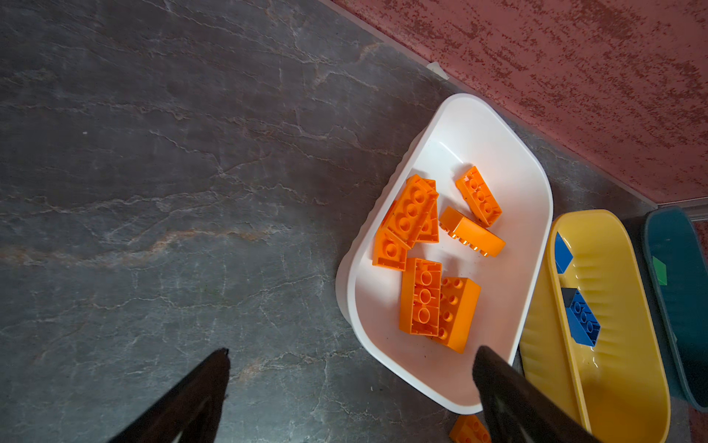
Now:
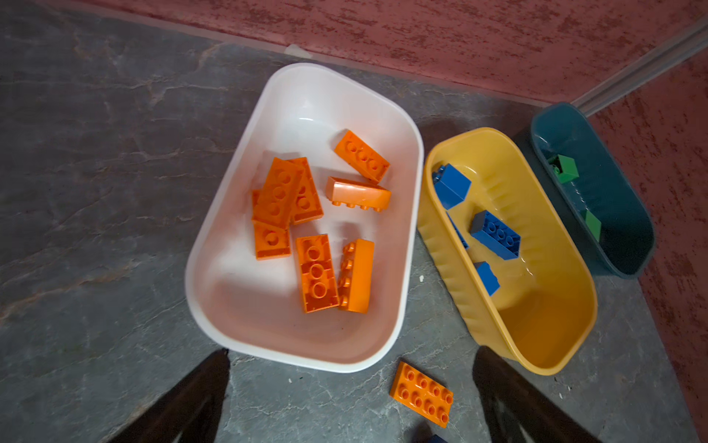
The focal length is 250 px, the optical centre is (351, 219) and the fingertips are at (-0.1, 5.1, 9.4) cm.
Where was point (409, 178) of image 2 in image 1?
[532, 237]
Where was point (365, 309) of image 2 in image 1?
[461, 350]
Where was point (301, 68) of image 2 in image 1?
[469, 100]
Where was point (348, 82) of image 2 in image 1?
[504, 126]
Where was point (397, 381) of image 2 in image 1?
[460, 426]
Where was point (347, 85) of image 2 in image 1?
[501, 129]
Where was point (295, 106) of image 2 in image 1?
[441, 130]
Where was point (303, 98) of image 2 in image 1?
[450, 124]
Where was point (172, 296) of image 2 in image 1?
[296, 272]
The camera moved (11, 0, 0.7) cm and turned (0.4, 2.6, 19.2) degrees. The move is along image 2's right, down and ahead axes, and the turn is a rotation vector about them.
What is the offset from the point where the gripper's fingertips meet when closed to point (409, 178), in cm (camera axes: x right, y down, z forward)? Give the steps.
In image 1: (532, 237)
Lens distortion: small
Without the rotation = (532, 237) rotated by (-0.4, -2.6, -19.2) degrees = (512, 181)
Shift in x = 512 - 409 = 103 px
Pixels from centre = 512 - 351 = 161 px
Depth = (focal length * move right - pixels from centre * move ahead) / shift = (250 * 11 - 161 * 0.7) / 103 = (2750 - 112.7) / 103 = 2637.3 / 103 = 25.6 cm
Right of the camera ≈ 6.0 cm
Down from the camera ≈ -3.9 cm
Offset = (right, down, depth) - fingertips = (6.0, -3.9, 25.6) - (-0.1, 5.1, 9.4) = (6.1, -9.0, 16.2) cm
Would the fingertips close on that exact spot? no
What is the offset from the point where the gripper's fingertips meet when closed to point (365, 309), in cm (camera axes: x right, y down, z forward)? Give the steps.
In image 1: (461, 350)
Lens distortion: small
Without the rotation = (461, 350) rotated by (-0.4, -2.6, -19.2) degrees = (484, 308)
Shift in x = 484 - 365 = 119 px
Pixels from centre = 484 - 351 = 133 px
Depth = (focal length * move right - pixels from centre * move ahead) / shift = (250 * 11 - 133 * 0.7) / 119 = (2750 - 93.1) / 119 = 2656.9 / 119 = 22.3 cm
Right of the camera ≈ 1.2 cm
Down from the camera ≈ 7.5 cm
Offset = (right, down, depth) - fingertips = (1.2, 7.5, 22.3) - (-0.1, 5.1, 9.4) = (1.3, 2.4, 12.9) cm
Would the fingertips close on that exact spot? no
